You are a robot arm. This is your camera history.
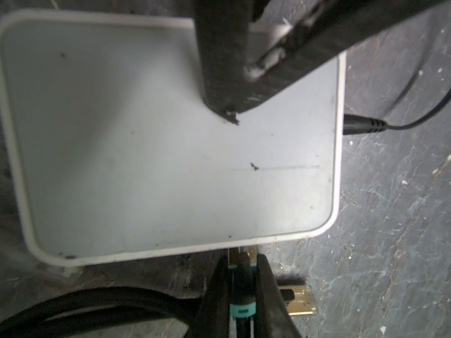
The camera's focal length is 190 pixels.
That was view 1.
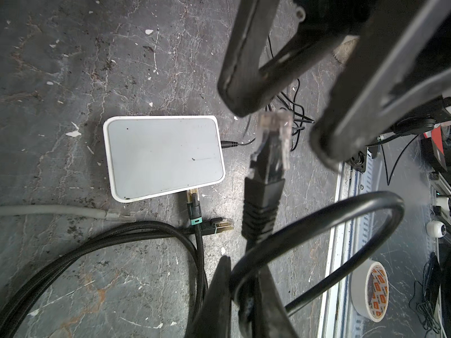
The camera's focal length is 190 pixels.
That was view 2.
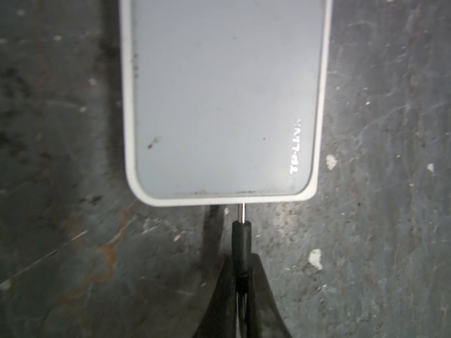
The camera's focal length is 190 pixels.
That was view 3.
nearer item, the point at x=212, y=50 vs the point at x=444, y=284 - The point at x=212, y=50.
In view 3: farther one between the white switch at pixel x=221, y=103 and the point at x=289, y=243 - The point at x=289, y=243.
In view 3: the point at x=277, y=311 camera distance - 6.2 cm.
